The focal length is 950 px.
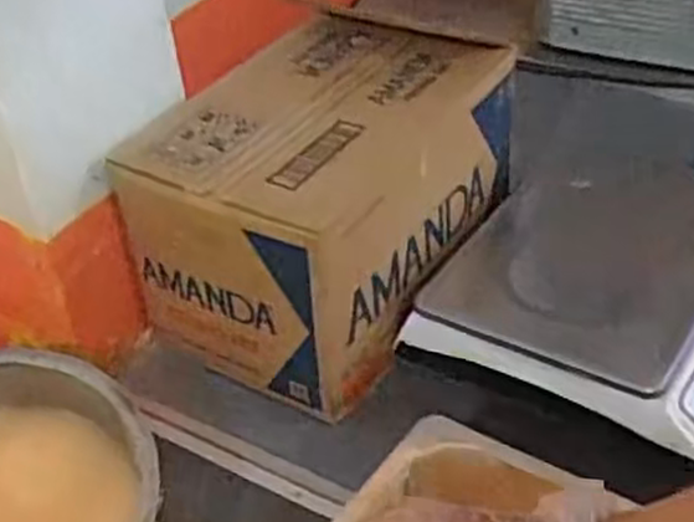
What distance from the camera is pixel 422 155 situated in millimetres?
940

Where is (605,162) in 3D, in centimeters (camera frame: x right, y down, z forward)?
(29.2, -11.2, 109.8)

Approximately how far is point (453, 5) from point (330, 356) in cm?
128.7

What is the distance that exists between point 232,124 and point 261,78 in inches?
4.18

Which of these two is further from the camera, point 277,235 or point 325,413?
point 325,413

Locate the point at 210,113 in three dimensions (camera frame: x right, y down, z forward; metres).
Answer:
(-0.134, -0.144, 0.927)

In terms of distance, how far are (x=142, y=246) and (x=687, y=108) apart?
2.633 ft

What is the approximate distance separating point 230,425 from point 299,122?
0.991ft

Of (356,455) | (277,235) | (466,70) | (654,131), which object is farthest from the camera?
(654,131)

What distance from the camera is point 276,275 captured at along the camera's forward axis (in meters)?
0.831

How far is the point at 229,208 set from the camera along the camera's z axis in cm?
81.7

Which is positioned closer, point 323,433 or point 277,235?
point 277,235

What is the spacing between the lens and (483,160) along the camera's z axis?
3.304 ft

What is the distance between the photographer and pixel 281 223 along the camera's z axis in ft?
2.585

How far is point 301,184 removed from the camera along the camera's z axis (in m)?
0.834

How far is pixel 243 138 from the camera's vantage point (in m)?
0.902

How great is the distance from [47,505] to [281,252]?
0.300m

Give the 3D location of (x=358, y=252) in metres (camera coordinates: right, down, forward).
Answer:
(0.010, -0.007, 0.849)

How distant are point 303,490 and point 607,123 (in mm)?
749

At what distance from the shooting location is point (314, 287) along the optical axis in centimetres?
82.6

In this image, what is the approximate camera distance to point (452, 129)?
37.94 inches

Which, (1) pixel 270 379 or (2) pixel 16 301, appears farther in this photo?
(2) pixel 16 301

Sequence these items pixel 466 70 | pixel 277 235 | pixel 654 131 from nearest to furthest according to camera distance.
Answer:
pixel 277 235, pixel 466 70, pixel 654 131
